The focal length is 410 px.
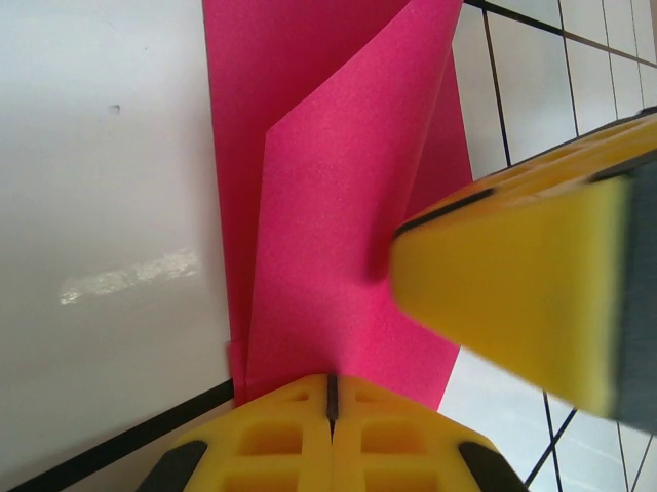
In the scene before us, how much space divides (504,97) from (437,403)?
0.435 feet

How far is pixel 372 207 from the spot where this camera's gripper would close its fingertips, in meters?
0.04

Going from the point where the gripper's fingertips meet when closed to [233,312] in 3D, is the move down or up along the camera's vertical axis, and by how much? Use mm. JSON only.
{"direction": "up", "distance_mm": 21}

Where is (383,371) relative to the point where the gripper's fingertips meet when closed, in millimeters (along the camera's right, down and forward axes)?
(14, -1, 14)

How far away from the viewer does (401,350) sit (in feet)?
0.36

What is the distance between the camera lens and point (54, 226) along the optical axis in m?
0.07

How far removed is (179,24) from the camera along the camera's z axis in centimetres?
8.0

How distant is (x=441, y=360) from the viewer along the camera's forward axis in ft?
0.40

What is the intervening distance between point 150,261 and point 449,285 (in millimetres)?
54

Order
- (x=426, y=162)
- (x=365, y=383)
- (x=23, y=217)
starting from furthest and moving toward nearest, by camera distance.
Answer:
(x=426, y=162)
(x=365, y=383)
(x=23, y=217)

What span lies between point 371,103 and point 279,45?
0.086 feet

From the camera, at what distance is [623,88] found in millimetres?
325

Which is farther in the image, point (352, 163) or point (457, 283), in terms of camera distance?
point (352, 163)

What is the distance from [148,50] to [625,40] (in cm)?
41.0

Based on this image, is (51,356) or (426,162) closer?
(51,356)

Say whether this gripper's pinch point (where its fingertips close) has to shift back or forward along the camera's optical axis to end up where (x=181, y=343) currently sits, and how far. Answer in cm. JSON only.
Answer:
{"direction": "back", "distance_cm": 1.7}

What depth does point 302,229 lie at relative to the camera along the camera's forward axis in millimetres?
87

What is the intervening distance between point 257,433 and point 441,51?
0.10 metres

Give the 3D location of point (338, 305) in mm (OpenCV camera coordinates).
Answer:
(3, 13, 92)

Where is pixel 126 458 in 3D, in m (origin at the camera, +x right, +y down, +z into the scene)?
(-0.035, 0.037, 0.070)

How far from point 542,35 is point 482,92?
8.5cm

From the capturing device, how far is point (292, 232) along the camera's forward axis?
8.7cm

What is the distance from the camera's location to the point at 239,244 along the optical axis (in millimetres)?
86

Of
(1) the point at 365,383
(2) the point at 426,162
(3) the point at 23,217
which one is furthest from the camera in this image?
(2) the point at 426,162

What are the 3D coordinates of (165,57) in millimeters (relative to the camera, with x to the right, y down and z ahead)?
(-31, -37, 78)

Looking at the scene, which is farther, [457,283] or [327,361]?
[327,361]

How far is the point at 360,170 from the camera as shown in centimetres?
9.2
